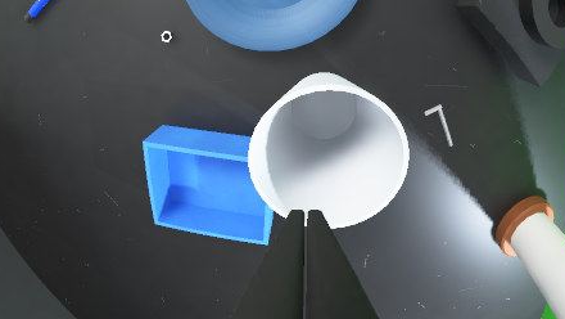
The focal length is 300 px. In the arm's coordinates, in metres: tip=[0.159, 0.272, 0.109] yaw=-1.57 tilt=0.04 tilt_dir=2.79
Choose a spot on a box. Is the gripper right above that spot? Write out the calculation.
Box: at (501, 1)
Going straight down, the gripper lands at: (311, 86)
Offset right in the image: about 0.150 m
Offset up in the image: about 0.087 m
Image right, in the arm's axes = (cos(yaw), sin(yaw)) = (cos(-1.57), sin(-1.57)) = (0.001, -1.000)
Image up, in the arm's axes = (-sin(yaw), cos(yaw)) = (1.000, 0.001)
Move = offset right * image right + offset up * image up = 0.150 * (0.001, -1.000) + 0.087 * (1.000, 0.001) = (0.087, -0.150) m
Target = tip + move = (0.159, 0.272) + (0.087, -0.150) = (0.246, 0.122) m
Length of the move = sqrt(0.087^2 + (-0.150)^2) = 0.173 m
Lined up (within 0.02 m)? 0.173 >= 0.02, so no
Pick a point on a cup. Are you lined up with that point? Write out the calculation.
Cup: at (329, 152)
Going straight down, the gripper lands at: (311, 86)
Offset right in the image: about 0.016 m
Offset up in the image: about -0.052 m
Image right, in the arm's axes = (cos(yaw), sin(yaw)) = (cos(-1.57), sin(-1.57)) = (0.001, -1.000)
Image up, in the arm's axes = (-sin(yaw), cos(yaw)) = (1.000, 0.001)
Move = offset right * image right + offset up * image up = 0.016 * (0.001, -1.000) + (-0.052) * (1.000, 0.001) = (-0.052, -0.016) m
Target = tip + move = (0.159, 0.272) + (-0.052, -0.016) = (0.107, 0.256) m
Length of the move = sqrt((-0.052)^2 + (-0.016)^2) = 0.054 m
Lined up (within 0.02 m)? 0.054 >= 0.02, so no
